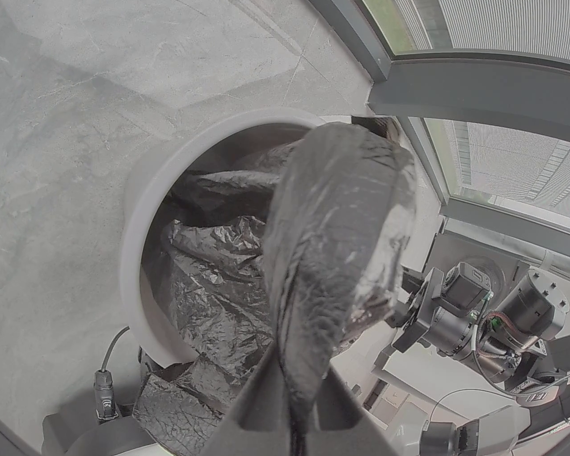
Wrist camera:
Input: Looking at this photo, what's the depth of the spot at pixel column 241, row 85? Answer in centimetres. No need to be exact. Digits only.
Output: 33
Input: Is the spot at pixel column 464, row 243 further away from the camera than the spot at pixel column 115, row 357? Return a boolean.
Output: True
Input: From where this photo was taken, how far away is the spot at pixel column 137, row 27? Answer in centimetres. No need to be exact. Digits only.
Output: 21
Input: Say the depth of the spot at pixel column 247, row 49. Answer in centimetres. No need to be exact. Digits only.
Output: 32
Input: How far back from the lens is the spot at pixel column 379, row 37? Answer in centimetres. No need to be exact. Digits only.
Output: 44
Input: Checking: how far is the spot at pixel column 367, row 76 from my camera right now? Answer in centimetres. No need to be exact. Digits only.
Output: 52
